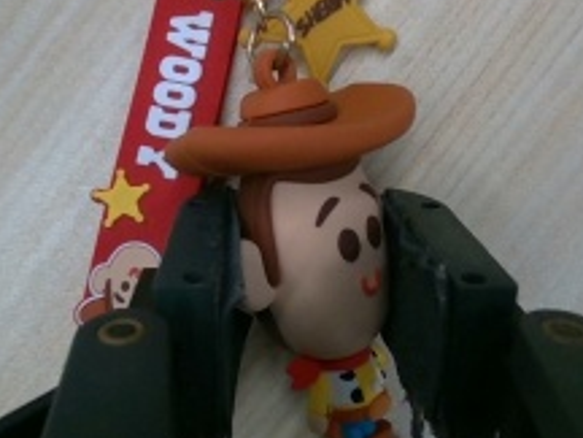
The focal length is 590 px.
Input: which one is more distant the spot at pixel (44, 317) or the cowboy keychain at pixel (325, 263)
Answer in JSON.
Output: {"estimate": "spot at pixel (44, 317)"}
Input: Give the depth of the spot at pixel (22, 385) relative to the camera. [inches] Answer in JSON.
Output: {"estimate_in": 4}
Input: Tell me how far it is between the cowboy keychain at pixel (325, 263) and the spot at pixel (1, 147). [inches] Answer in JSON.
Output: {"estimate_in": 3}
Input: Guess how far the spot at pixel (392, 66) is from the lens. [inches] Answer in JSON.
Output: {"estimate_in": 4}
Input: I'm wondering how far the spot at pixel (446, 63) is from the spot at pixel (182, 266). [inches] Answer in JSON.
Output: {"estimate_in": 3}
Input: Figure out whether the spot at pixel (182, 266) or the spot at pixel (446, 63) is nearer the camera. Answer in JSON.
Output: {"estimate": "spot at pixel (182, 266)"}
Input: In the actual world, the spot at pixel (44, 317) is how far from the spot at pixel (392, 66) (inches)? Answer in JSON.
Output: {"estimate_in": 3}
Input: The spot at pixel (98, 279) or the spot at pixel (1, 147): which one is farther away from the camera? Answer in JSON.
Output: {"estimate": "spot at pixel (1, 147)"}
